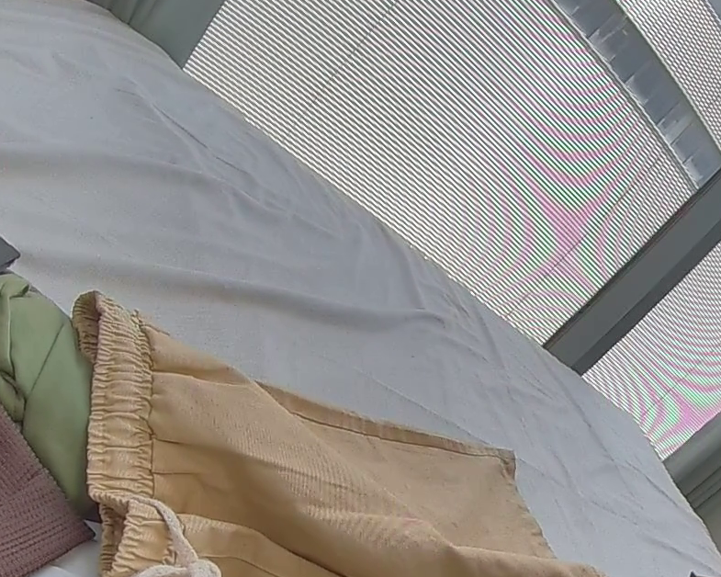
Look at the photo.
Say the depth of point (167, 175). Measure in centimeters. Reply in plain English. 54.7 cm, roughly.
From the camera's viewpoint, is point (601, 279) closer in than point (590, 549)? no
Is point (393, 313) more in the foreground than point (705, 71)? yes
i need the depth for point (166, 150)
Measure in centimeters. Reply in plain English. Point (166, 150) sits about 60.2 cm away.
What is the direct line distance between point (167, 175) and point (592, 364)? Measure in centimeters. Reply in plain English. Around 130.8 cm, point to point.
